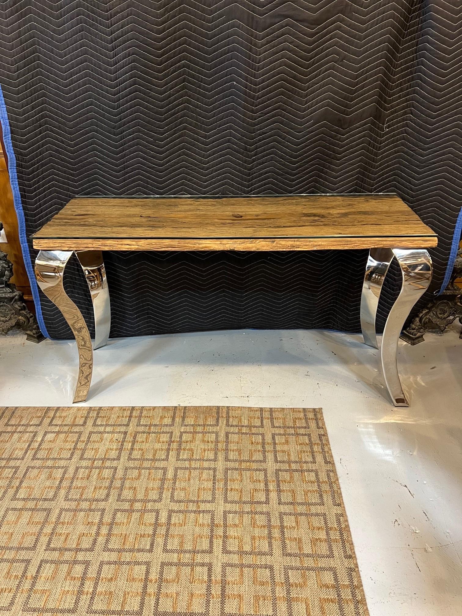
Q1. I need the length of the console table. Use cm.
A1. approx. 165cm

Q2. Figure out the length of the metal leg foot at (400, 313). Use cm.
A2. approx. 64cm

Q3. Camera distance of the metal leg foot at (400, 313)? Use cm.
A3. approx. 264cm

